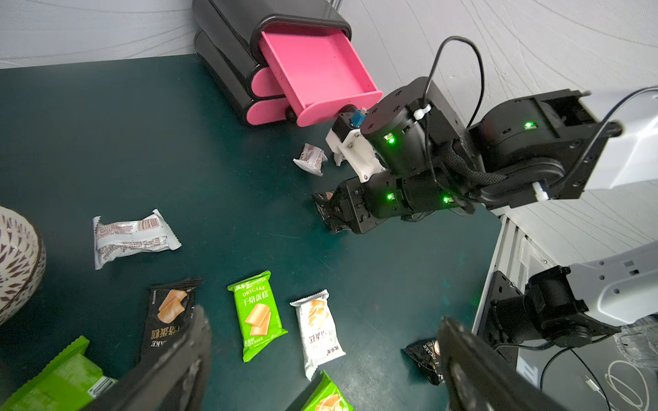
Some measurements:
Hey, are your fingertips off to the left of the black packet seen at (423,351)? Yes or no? yes
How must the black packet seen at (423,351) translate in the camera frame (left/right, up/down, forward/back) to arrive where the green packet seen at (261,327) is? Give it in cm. 20.9 cm to the left / 6.2 cm up / 5.9 cm back
